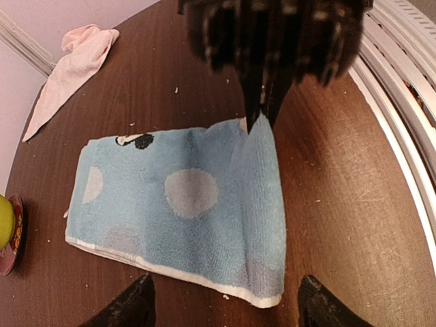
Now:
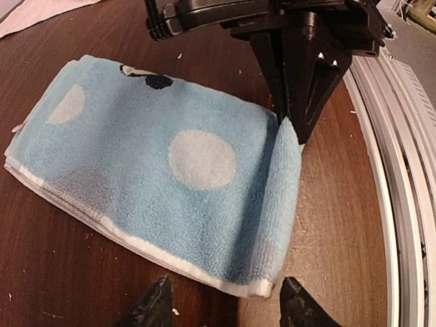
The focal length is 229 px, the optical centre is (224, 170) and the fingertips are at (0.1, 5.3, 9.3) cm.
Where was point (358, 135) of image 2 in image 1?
[353, 88]
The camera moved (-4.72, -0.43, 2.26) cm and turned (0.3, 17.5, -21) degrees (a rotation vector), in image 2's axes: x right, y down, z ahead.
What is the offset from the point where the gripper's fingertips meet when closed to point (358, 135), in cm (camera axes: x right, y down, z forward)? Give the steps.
In image 1: (353, 88)
Lens distortion: significant, but it mostly cancels in the depth
Without the rotation = (353, 88) rotated by (-0.3, -17.5, 21) degrees = (291, 133)
Shift in x = 291 - 358 = -67 px
Pixels from centre = 291 - 224 = 67 px
Depth = (focal length × move right - pixels from centre × move ahead) / shift = (229 × (-4.72) - 67 × 2.26) / (-67) = (-1080.88 - 151.42) / (-67) = -1232.3 / (-67) = 18.4 cm
Right of the camera ≈ 12.3 cm
Down from the camera ≈ -3.2 cm
Offset = (right, down, depth) - fingertips = (12.3, -3.2, 18.4) - (0.1, 5.3, 9.3) = (12.2, -8.5, 9.1) cm
Between the fingers? no
